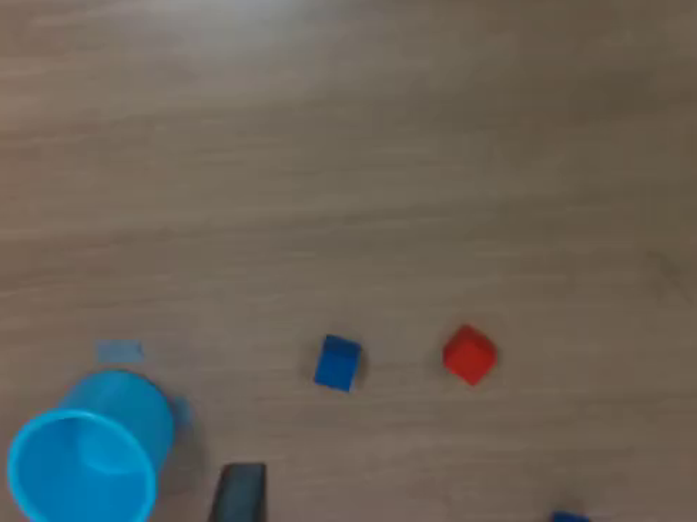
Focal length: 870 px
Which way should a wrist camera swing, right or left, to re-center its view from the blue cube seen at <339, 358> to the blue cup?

left

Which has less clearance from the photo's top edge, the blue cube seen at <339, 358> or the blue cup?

the blue cube

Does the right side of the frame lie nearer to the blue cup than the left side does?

no

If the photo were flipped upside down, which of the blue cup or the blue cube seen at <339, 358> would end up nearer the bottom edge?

the blue cube

